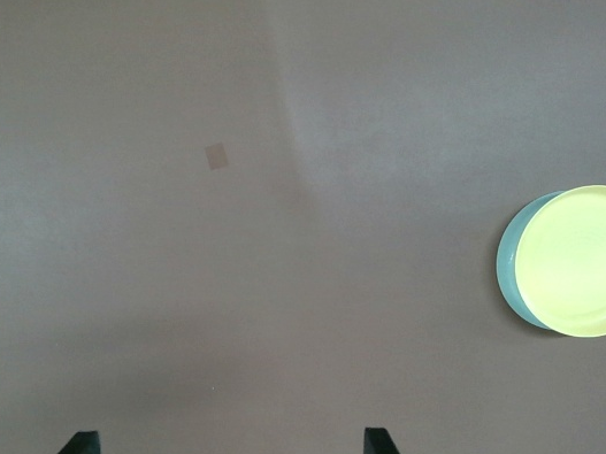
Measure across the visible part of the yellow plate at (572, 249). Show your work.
Actual span ~ 17.8 cm
Edges: (570, 190), (570, 335)
Apparent span = 335 - 190 = 145 px
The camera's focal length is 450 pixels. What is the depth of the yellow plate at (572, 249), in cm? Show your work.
Distance = focal length * actual span / apparent span = 450 * 17.8 / 145 = 55.2 cm
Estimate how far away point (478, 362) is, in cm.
58.5
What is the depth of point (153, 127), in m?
0.562
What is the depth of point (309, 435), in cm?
60.1
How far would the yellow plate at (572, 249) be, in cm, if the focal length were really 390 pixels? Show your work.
Distance = focal length * actual span / apparent span = 390 * 17.8 / 145 = 47.9 cm
